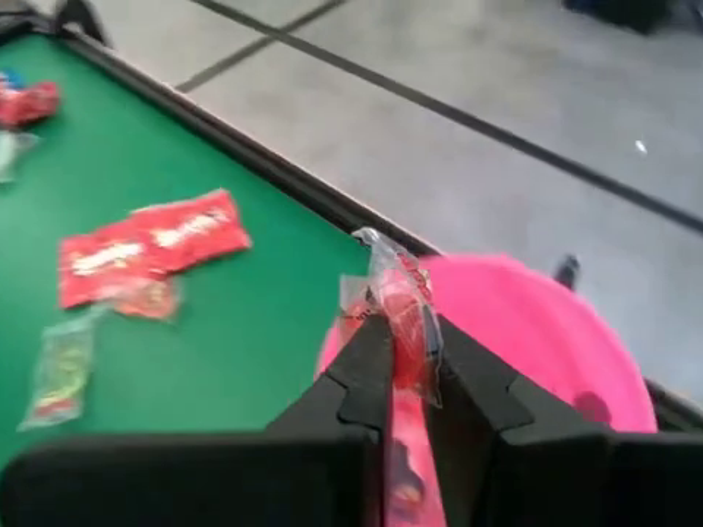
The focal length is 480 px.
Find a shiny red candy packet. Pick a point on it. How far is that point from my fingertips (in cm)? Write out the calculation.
Where the fingertips would meet: at (404, 341), depth ≈ 10.9 cm
Shiny red candy packet: at (192, 227), depth ≈ 39.9 cm
Ahead = object depth - fingertip depth = 39.9 - 10.9 = 29.0 cm
Right of the fingertips ≈ -15.0 cm
Down from the fingertips ≈ -4.6 cm
Distance = √(ahead² + right² + down²) = √(29.0² + (-15.0)² + (-4.6)²) = 33.0 cm
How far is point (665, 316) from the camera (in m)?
1.33
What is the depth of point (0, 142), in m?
0.46
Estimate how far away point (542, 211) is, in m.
1.55
